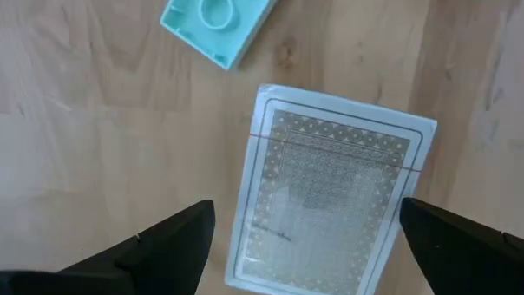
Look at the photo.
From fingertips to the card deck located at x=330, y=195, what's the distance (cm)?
roughly 1.3 cm
